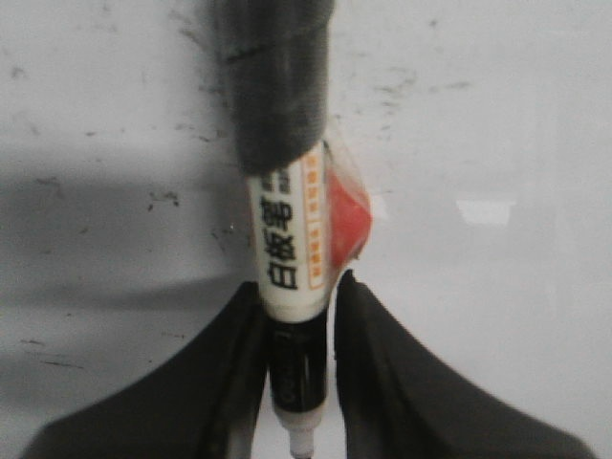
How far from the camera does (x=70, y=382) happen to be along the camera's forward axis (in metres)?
0.177

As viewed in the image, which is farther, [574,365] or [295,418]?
[574,365]

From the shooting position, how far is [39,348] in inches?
6.45

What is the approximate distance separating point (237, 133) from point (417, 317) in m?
0.100

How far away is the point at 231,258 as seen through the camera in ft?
0.446

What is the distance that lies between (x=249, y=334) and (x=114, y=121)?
0.190 ft

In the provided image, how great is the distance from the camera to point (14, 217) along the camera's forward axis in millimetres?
125

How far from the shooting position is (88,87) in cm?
10.4

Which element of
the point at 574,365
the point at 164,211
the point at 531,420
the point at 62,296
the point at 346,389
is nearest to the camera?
the point at 531,420

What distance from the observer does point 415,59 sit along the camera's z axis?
4.07 inches

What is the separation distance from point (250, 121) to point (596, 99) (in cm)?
8.2

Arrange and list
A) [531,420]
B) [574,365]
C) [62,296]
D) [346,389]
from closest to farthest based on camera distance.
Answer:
[531,420]
[346,389]
[62,296]
[574,365]

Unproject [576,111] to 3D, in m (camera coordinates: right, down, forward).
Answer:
(0.064, -0.023, 0.112)

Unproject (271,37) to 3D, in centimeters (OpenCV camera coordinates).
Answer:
(-0.6, -2.9, 7.9)

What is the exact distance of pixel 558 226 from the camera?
13.5 centimetres

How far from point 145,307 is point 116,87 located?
7.3cm

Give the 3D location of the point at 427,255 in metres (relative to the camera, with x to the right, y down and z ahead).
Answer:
(0.036, 0.014, 0.141)

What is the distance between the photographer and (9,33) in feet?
0.320

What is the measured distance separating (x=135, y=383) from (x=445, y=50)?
0.089 meters

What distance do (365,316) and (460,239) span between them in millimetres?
53

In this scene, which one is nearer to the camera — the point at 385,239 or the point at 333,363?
the point at 385,239

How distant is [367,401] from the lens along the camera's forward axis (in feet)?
0.279

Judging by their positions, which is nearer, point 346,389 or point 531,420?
point 531,420
